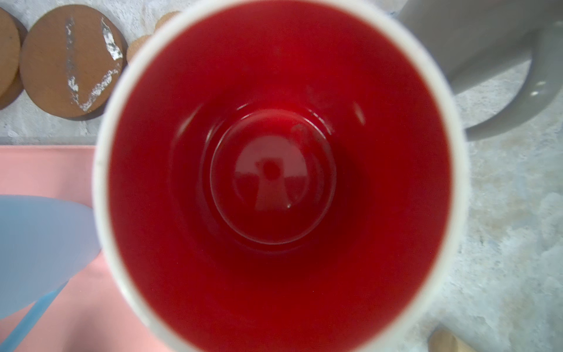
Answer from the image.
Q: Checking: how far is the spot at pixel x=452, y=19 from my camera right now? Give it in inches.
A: 4.2 inches.
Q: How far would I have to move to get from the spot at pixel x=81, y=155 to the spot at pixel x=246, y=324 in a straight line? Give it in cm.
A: 24.8 centimeters.
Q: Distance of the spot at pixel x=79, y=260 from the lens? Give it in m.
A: 0.174 meters.
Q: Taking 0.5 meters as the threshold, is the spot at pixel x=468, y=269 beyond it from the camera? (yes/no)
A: No.
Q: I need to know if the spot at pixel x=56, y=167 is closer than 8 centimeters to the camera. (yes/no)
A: No.
